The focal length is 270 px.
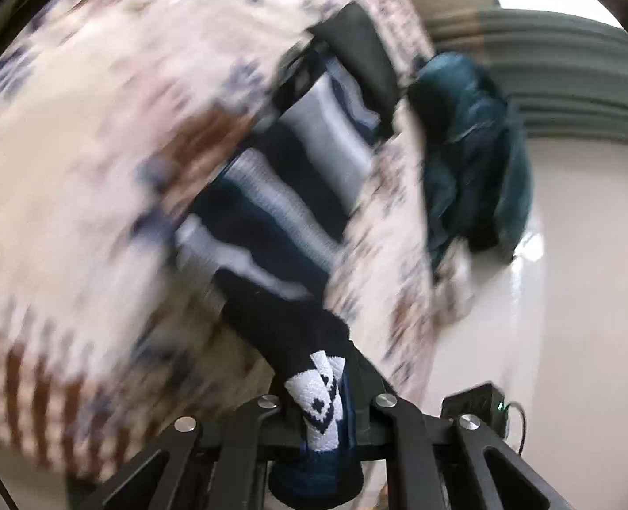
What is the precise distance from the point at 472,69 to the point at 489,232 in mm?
675

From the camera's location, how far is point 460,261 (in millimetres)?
882

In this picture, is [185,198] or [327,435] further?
[185,198]

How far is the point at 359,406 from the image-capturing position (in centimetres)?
7.5

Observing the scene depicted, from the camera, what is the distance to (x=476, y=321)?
100.5 centimetres

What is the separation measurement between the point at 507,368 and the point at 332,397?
46.14 inches

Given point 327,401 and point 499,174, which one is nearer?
point 327,401

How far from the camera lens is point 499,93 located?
0.810m

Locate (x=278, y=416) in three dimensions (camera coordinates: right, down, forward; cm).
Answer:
(-1.2, 5.1, 7.5)

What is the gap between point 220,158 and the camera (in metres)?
0.227

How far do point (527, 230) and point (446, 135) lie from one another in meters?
0.780

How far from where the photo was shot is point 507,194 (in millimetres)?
812

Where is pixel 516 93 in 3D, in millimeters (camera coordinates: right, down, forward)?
(1210, -1032, 1092)

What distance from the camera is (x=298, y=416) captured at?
0.073m

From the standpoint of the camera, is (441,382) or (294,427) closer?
(294,427)

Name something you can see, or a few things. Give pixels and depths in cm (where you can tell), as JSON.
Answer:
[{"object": "teal garment", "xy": [472, 154], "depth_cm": 72.9}, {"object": "navy-and-grey striped sock", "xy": [276, 206]}, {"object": "patterned cloth", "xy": [77, 197]}]

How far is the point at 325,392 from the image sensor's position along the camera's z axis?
74 mm
